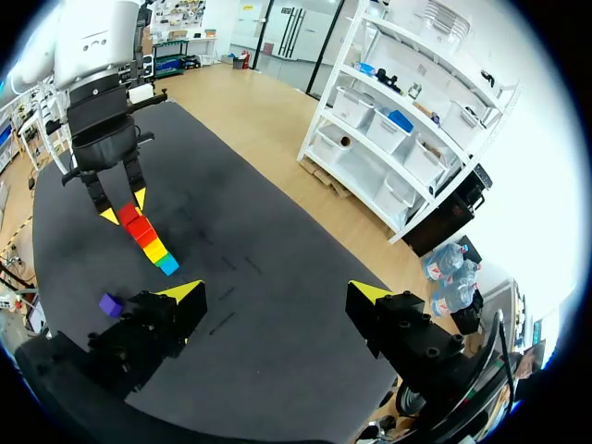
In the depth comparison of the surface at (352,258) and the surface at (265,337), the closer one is the surface at (265,337).
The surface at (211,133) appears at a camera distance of 55 centimetres.
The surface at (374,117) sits 108 centimetres from the camera.
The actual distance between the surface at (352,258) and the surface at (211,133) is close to 54 centimetres.
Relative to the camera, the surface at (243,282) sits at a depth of 33 centimetres.
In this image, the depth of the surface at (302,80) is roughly 278 centimetres.
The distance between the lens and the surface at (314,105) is 263 centimetres.
